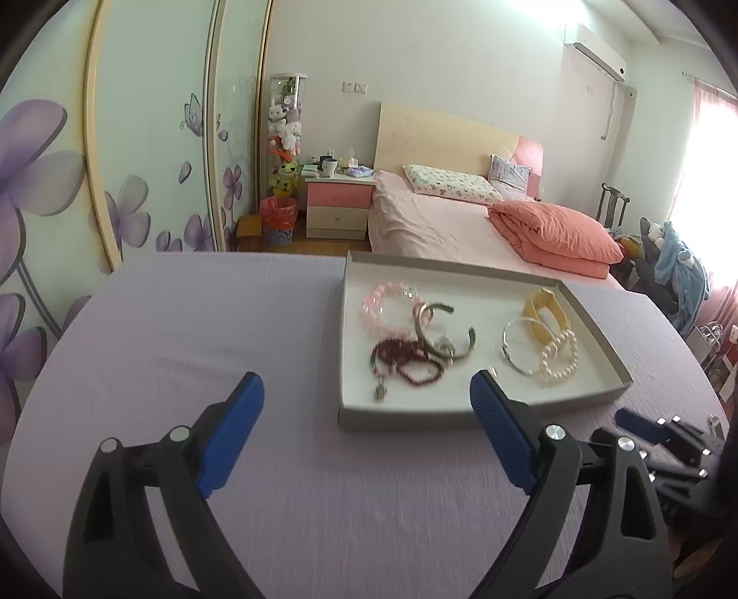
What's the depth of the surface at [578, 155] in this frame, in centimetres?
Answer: Roughly 196.5 cm.
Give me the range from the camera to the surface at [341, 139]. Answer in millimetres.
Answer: Roughly 1863 mm.
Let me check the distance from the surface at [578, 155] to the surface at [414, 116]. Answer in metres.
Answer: Roughly 1.781 m.
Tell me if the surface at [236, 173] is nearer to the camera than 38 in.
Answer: Nope.
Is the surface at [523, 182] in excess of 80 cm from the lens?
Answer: Yep.
